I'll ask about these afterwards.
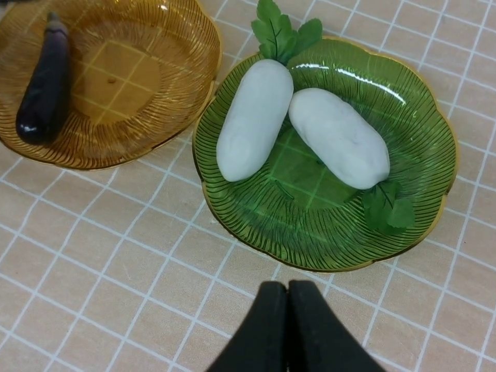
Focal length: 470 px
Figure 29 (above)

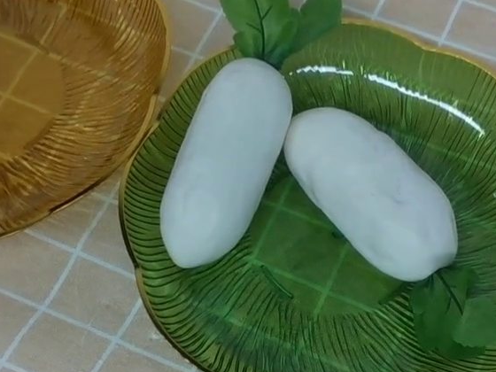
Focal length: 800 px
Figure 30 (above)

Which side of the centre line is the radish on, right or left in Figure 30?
right
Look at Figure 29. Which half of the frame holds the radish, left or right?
right
